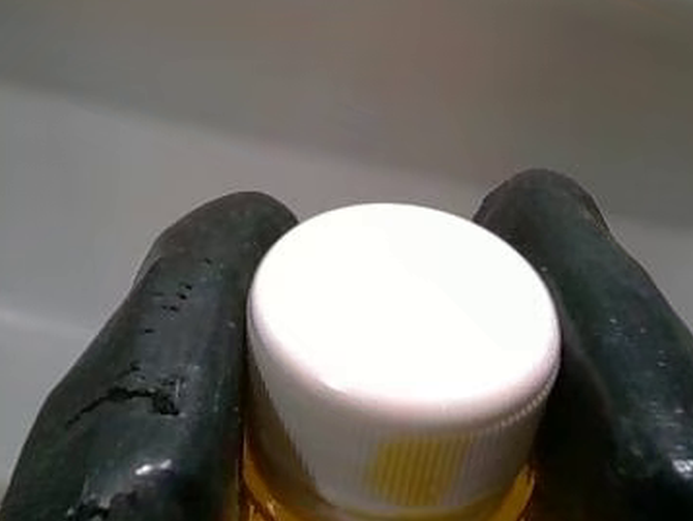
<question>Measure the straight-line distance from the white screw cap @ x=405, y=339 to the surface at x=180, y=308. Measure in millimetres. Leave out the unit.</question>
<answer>20</answer>
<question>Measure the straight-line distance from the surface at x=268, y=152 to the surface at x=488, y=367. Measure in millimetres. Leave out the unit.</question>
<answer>172</answer>
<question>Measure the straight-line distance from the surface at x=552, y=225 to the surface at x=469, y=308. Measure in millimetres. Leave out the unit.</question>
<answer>18</answer>
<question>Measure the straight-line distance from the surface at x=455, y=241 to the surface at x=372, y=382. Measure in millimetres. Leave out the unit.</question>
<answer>19</answer>
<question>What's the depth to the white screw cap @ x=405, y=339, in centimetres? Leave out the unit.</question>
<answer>6.7</answer>
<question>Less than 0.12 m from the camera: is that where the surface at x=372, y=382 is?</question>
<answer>Yes.</answer>
